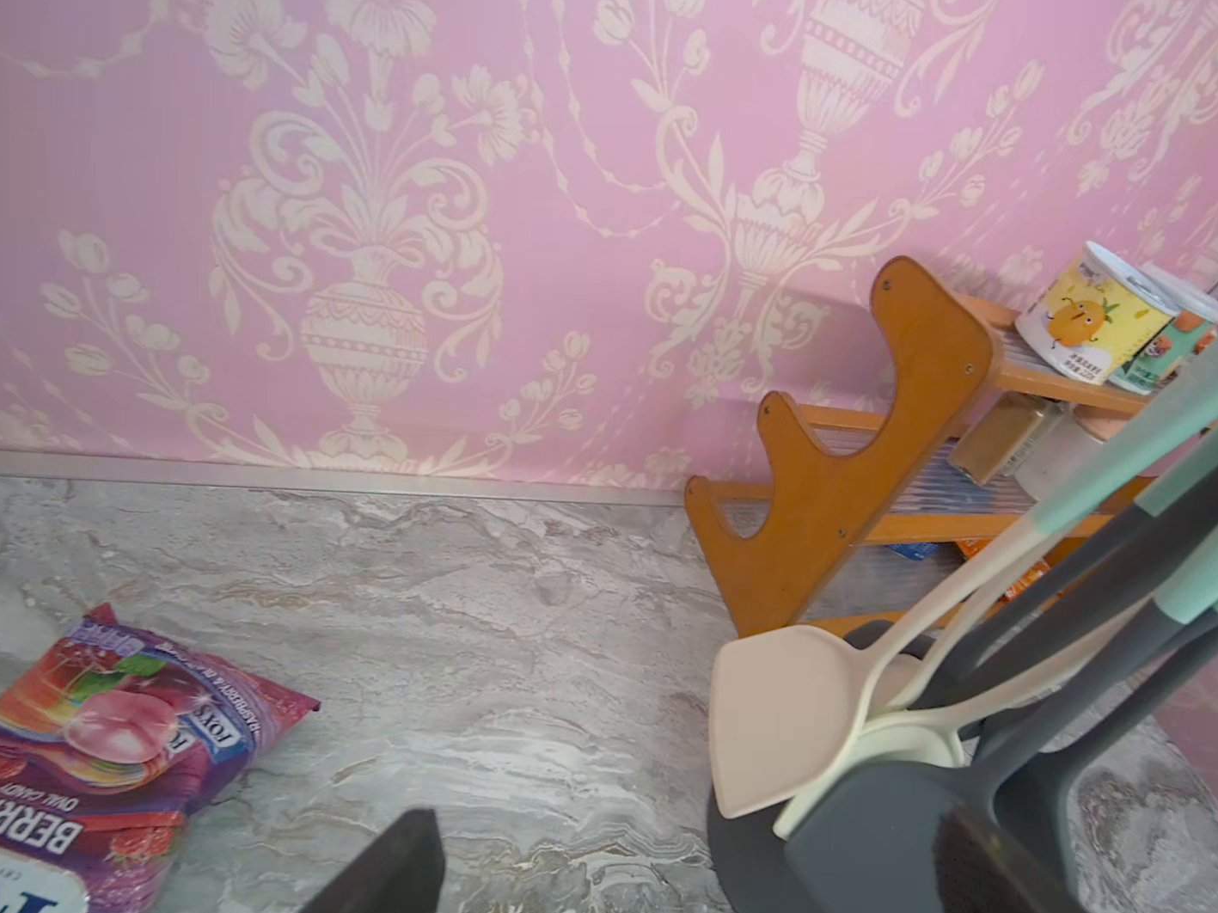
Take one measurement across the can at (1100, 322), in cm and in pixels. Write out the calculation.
Actual size ≈ 7.0 cm
Edges: (1054, 280), (1134, 354)
Size in pixels = √((1134 − 1054)² + (354 − 280)²) = 109 px
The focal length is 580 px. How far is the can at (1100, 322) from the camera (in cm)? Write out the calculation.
Depth = focal length × actual size / size in pixels = 580 × 7.0 / 109 = 37.2 cm
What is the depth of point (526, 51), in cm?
33.3
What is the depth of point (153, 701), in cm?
29.2
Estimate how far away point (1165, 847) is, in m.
0.56
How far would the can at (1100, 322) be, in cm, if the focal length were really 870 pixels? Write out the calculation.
Depth = focal length × actual size / size in pixels = 870 × 7.0 / 109 = 55.9 cm
